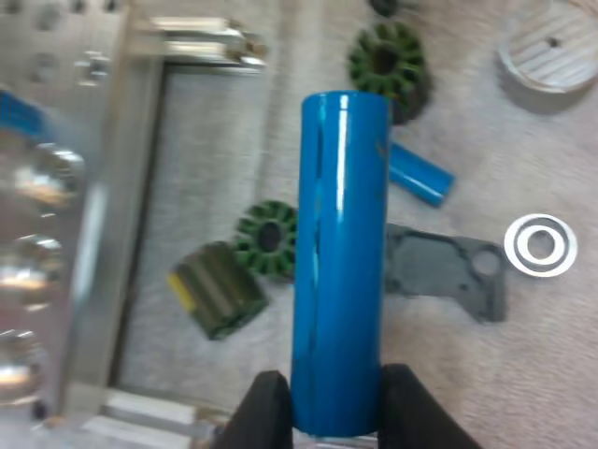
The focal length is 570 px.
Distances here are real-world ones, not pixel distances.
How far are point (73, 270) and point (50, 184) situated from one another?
4.7 cm

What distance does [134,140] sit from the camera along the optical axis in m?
0.315

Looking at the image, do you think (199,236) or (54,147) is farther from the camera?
(199,236)

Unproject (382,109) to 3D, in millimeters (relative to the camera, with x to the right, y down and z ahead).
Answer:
(11, -19, 85)

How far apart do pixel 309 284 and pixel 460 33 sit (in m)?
0.263

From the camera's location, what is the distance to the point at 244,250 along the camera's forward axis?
289 mm

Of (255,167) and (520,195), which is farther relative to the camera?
(255,167)

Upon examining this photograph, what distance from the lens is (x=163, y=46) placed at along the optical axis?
0.335m

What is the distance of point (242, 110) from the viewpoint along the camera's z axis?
33.5cm

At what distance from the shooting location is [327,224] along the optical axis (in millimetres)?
83

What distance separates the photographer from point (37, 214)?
0.301 m

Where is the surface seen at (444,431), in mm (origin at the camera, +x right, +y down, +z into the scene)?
(16, 24, 69)

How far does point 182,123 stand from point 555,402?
252mm

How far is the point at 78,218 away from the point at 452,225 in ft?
0.629

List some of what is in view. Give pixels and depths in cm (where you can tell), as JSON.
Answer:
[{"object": "dark block", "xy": [217, 293], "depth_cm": 28.8}, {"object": "green toothed ring", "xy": [269, 238]}, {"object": "blue cylinder", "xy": [343, 263], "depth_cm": 8.2}]

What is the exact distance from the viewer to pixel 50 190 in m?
0.299

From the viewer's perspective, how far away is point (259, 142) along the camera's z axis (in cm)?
32.9

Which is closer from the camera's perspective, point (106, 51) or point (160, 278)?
point (106, 51)
